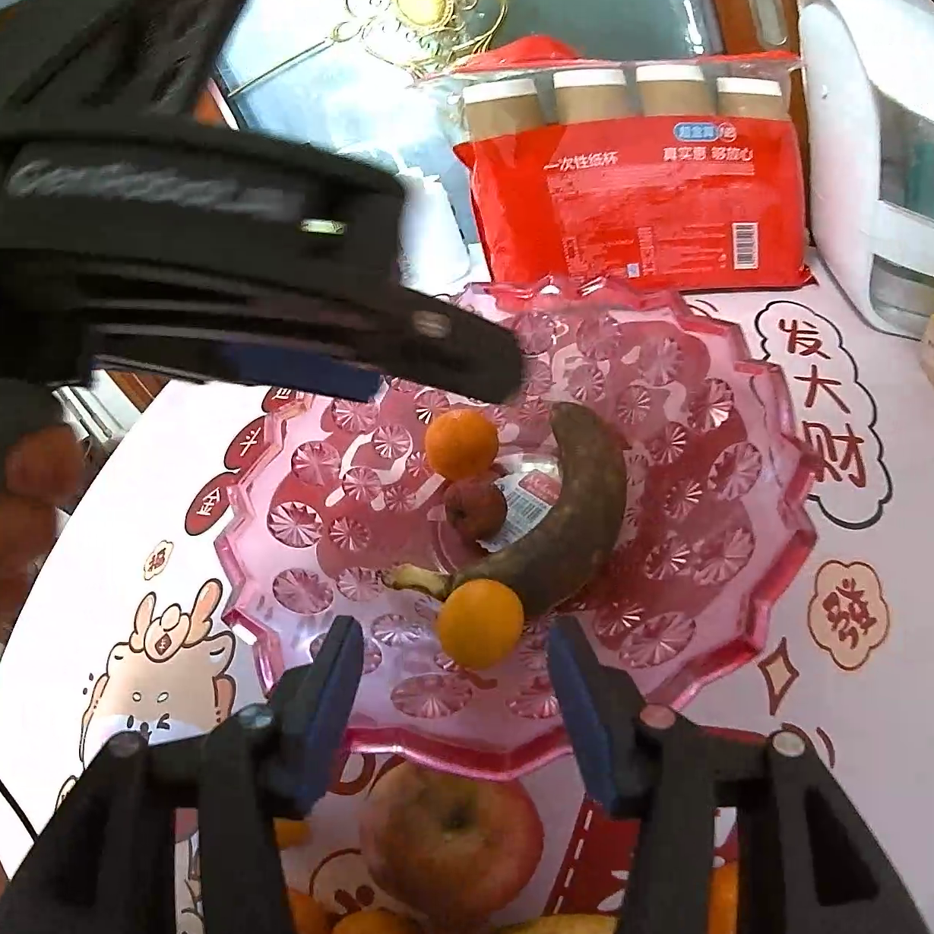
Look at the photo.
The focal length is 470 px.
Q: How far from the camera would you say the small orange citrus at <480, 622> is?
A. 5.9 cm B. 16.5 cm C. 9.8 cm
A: B
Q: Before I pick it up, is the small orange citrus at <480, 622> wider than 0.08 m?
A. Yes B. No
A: B
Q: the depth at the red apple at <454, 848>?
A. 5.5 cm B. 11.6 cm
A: B
